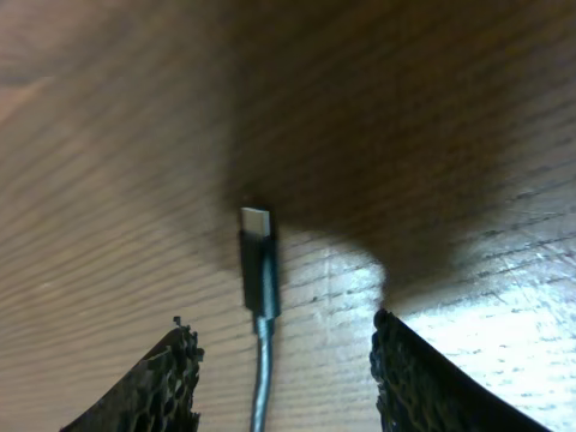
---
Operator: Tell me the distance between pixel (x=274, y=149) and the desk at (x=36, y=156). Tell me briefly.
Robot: Straight-line distance, pixel (x=274, y=149) to the desk at (x=36, y=156): 8 centimeters.
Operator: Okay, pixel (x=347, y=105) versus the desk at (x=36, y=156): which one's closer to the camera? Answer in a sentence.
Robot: Pixel (x=347, y=105) and the desk at (x=36, y=156) differ in depth, and the closer of them is pixel (x=347, y=105).
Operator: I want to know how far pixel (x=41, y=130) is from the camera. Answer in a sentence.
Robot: The camera sees pixel (x=41, y=130) at a depth of 11 centimeters.
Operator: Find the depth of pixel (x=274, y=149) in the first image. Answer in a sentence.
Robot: From where the picture was taken, pixel (x=274, y=149) in the first image is about 9 centimeters away.
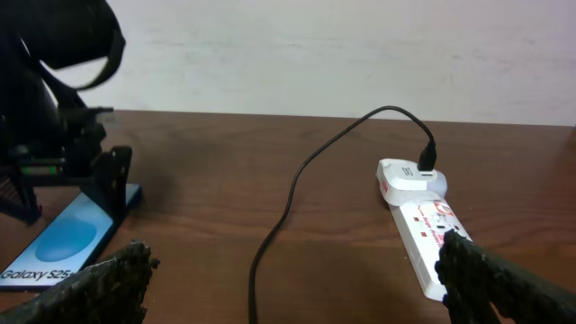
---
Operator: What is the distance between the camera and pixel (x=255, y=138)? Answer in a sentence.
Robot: Relative to the camera, pixel (x=255, y=138) sits at a depth of 52 centimeters.
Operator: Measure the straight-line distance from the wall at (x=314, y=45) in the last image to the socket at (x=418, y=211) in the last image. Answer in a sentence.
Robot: The distance of the wall at (x=314, y=45) in the last image from the socket at (x=418, y=211) in the last image is about 36 centimeters.
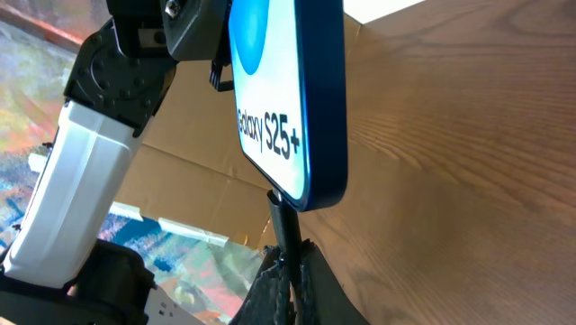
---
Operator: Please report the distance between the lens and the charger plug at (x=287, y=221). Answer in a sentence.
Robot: The camera is separated from the charger plug at (x=287, y=221) by 8 centimeters.
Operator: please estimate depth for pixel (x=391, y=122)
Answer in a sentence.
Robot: Pixel (x=391, y=122) sits 59 centimeters from the camera.
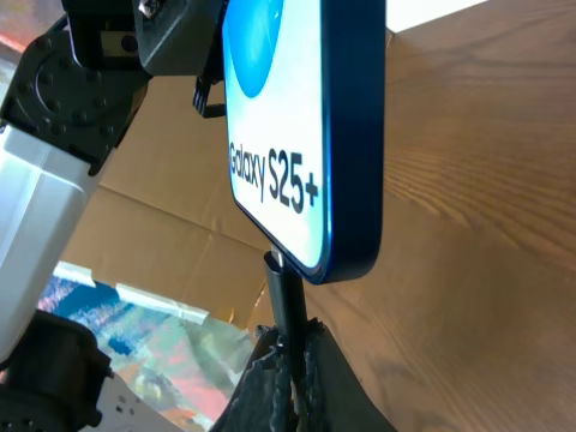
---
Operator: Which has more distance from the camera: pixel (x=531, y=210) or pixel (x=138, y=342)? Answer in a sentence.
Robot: Seen from the camera, of pixel (x=138, y=342) and pixel (x=531, y=210) the further one is pixel (x=138, y=342).
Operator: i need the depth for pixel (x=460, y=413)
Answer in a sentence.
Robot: The depth at pixel (x=460, y=413) is 38 centimeters.
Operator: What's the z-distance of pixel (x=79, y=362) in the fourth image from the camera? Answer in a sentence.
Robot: The distance from the camera to pixel (x=79, y=362) in the fourth image is 32 centimeters.
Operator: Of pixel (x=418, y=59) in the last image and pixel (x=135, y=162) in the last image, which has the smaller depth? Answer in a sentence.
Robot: Out of pixel (x=418, y=59) in the last image and pixel (x=135, y=162) in the last image, closest to the camera is pixel (x=418, y=59) in the last image.
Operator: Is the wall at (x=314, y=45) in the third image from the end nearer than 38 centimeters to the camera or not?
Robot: Nope.
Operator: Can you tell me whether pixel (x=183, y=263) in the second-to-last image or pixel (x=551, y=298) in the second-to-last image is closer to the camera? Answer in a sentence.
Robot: From the camera's viewpoint, the closer of pixel (x=183, y=263) in the second-to-last image and pixel (x=551, y=298) in the second-to-last image is pixel (x=551, y=298) in the second-to-last image.
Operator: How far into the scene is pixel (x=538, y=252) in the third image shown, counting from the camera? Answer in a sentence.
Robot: Relative to the camera, pixel (x=538, y=252) in the third image shown sits at a depth of 29 centimeters.
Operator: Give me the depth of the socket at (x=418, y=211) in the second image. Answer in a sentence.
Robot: The depth of the socket at (x=418, y=211) in the second image is 32 centimeters.
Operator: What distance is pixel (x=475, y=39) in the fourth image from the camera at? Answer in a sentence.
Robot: The distance from the camera to pixel (x=475, y=39) in the fourth image is 61 centimeters.
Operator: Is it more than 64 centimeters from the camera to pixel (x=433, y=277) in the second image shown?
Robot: Nope.
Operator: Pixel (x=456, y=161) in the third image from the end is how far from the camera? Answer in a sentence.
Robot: The depth of pixel (x=456, y=161) in the third image from the end is 47 centimeters.
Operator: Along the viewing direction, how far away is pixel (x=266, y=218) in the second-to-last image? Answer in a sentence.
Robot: The distance between the camera and pixel (x=266, y=218) in the second-to-last image comes out to 102 centimeters.
